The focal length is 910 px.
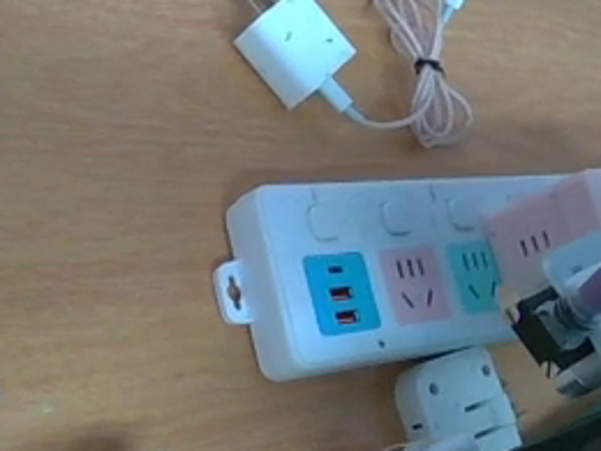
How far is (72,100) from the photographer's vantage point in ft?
1.216

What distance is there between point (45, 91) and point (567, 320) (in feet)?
0.723

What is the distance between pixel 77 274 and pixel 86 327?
2.1cm

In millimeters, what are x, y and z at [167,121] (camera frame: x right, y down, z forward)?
(-59, -46, 395)

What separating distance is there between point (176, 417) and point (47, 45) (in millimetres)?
163

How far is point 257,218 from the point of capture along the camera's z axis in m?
0.372

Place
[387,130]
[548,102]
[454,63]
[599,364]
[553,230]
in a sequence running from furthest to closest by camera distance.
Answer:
[548,102] → [454,63] → [387,130] → [553,230] → [599,364]

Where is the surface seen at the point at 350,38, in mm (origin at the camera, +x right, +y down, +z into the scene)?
(24, -97, 481)

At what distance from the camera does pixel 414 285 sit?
0.407m

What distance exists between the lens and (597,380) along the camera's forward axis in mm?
275

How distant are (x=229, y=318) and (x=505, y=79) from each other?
0.837ft

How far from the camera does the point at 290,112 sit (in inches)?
17.27

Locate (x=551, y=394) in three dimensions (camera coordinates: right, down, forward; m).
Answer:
(0.127, 0.087, 0.480)

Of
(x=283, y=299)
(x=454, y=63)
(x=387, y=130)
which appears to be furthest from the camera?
(x=454, y=63)

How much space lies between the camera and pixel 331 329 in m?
0.371

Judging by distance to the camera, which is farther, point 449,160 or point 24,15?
point 449,160

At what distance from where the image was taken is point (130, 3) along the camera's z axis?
0.405m

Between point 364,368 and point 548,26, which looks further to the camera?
point 548,26

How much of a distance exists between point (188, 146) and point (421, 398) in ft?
0.496

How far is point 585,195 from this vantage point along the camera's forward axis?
401 mm

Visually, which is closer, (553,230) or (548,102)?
(553,230)

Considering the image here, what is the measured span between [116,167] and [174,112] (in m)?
0.043

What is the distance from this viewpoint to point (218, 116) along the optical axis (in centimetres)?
41.3
